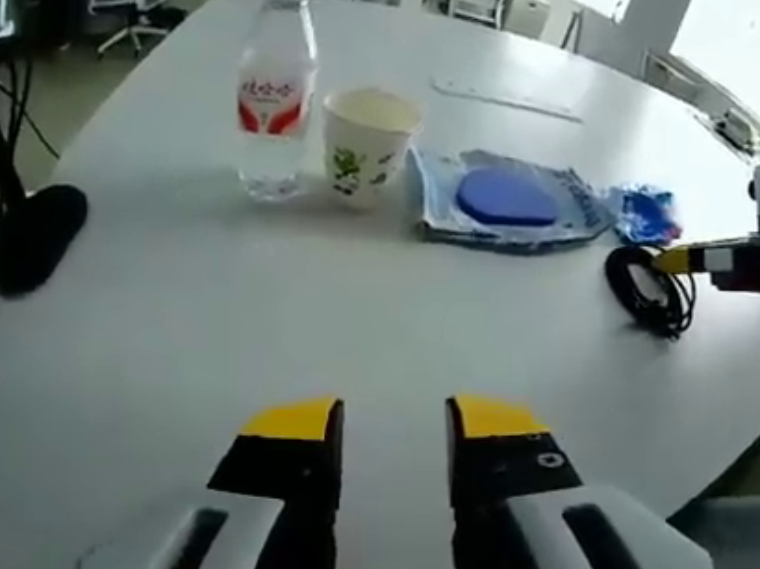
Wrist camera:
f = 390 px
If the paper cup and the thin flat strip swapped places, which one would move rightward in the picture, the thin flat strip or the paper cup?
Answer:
The paper cup.
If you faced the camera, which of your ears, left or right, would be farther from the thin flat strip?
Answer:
Right.
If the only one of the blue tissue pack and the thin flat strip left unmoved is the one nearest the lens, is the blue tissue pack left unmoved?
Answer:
Yes.
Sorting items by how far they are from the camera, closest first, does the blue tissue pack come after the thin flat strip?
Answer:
No.
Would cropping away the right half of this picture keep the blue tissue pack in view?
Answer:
No.
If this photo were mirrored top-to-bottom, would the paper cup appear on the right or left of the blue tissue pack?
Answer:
Left.
